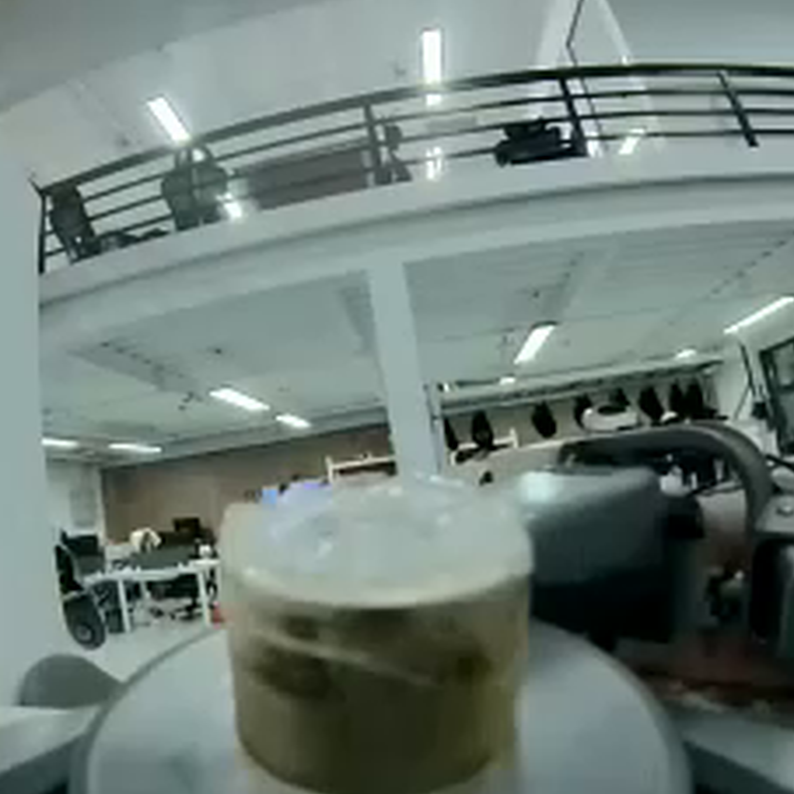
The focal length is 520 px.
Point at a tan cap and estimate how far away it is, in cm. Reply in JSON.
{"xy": [376, 673], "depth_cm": 6.5}
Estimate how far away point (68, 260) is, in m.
3.503
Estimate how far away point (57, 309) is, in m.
3.289
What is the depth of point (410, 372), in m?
2.781
